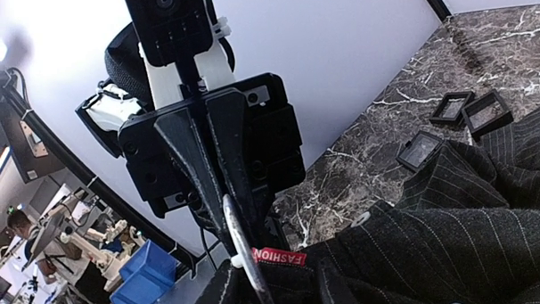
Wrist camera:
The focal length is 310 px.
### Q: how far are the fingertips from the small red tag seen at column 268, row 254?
About 8 mm straight-line.

